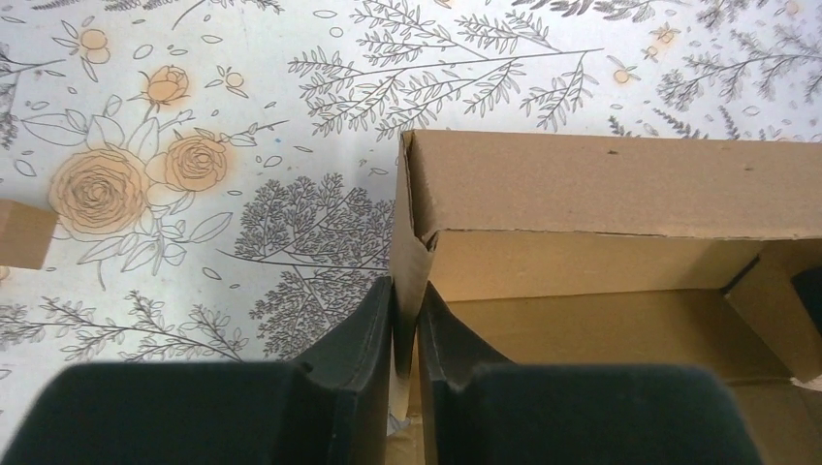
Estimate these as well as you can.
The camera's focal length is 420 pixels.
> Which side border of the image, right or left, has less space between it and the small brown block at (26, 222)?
Left
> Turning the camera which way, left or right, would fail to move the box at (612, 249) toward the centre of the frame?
Left
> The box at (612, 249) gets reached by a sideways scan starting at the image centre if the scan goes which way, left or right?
Right
